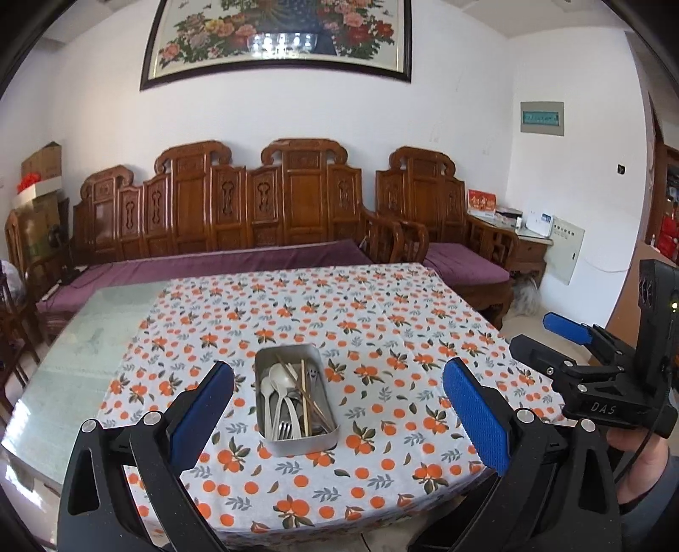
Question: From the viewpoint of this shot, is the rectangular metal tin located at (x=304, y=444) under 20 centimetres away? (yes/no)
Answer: No

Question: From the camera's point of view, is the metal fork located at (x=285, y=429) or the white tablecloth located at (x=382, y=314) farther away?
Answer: The white tablecloth

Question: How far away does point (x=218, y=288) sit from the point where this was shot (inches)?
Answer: 30.9 inches

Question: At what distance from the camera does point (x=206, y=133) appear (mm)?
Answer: 1237 millimetres

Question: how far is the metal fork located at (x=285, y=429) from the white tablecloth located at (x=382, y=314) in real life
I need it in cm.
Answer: 42.3 centimetres

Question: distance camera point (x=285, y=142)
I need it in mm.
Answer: 1355 millimetres

